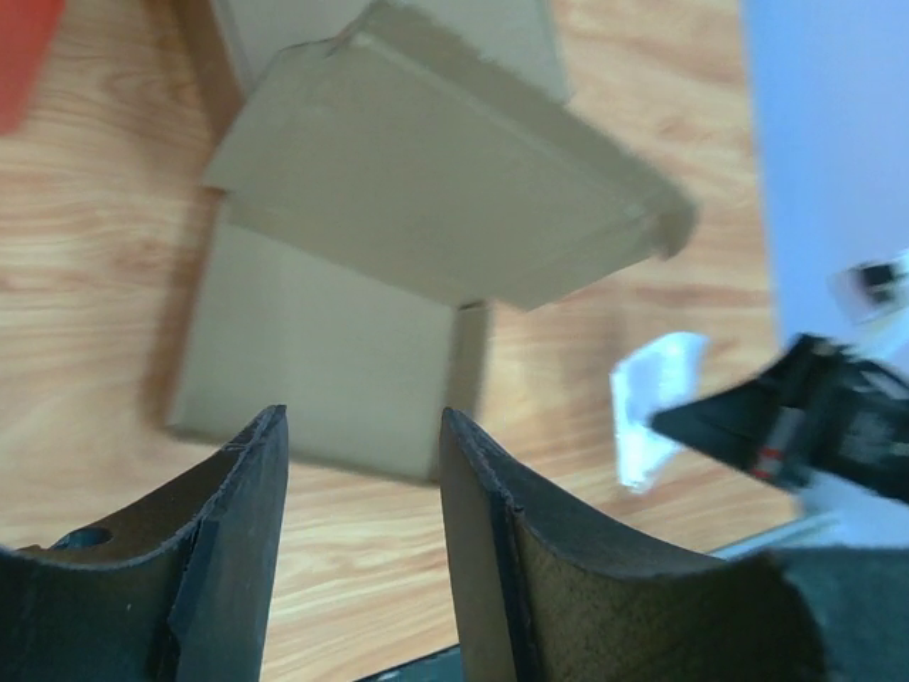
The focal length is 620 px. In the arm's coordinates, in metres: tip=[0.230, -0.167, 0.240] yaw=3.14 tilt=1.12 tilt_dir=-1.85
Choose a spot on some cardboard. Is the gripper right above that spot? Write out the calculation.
Cardboard: at (318, 340)
Going straight down, the gripper lands at: (160, 429)
Gap right in the picture ≈ 0.096 m
Gap up in the picture ≈ 0.060 m
Picture right, in the arm's axes = (cos(yaw), sin(yaw)) = (cos(3.14), sin(3.14)) = (-1.000, 0.002)
Picture up, in the arm's axes = (-sin(yaw), cos(yaw)) = (-0.002, -1.000)
Move = gap right × picture right + gap up × picture up = 0.096 × (-1.000, 0.002) + 0.060 × (-0.002, -1.000) = (-0.096, -0.060) m
New position = tip + move = (0.230, -0.167) + (-0.096, -0.060) = (0.134, -0.227) m
Distance to move = √((-0.096)² + (-0.060)²) = 0.113 m
Lined up (within 0.02 m)? 0.113 ≥ 0.02, so no
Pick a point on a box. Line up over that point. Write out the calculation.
Box: at (431, 198)
Going straight down, the gripper lands at: (160, 429)
Gap right in the picture ≈ 0.115 m
Gap up in the picture ≈ 0.127 m
Picture right, in the arm's axes = (cos(yaw), sin(yaw)) = (cos(3.14), sin(3.14)) = (-1.000, 0.002)
Picture up, in the arm's axes = (-sin(yaw), cos(yaw)) = (-0.002, -1.000)
Move = gap right × picture right + gap up × picture up = 0.115 × (-1.000, 0.002) + 0.127 × (-0.002, -1.000) = (-0.115, -0.127) m
New position = tip + move = (0.230, -0.167) + (-0.115, -0.127) = (0.115, -0.294) m
Distance to move = √((-0.115)² + (-0.127)²) = 0.171 m
Lined up to begin with (within 0.02 m)? 0.171 ≥ 0.02, so no
